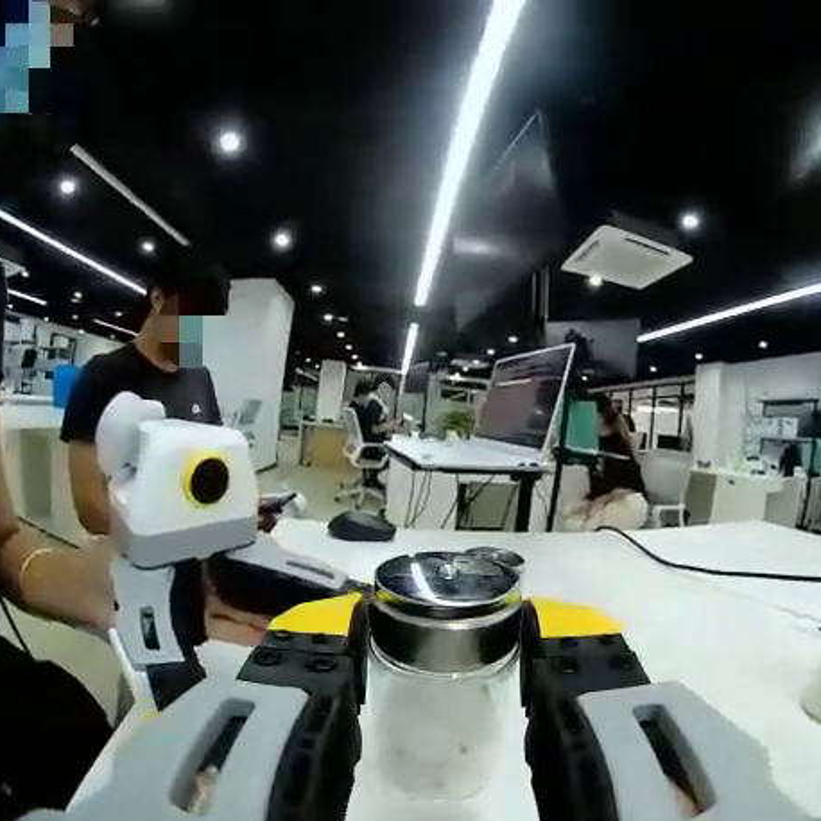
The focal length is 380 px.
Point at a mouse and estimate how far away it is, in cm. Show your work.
Position in the image: (354, 524)
Endpoints: (328, 526), (393, 526)
Span in pixels = 393 - 328 = 65 px
True span ≈ 9.6 cm
Distance from the camera = focal length * true span / span in pixels = 380 * 9.6 / 65 = 56.1 cm
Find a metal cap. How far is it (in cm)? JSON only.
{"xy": [445, 608], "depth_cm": 9.2}
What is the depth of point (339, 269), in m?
4.344
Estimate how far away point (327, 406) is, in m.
5.705
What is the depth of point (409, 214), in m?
3.078
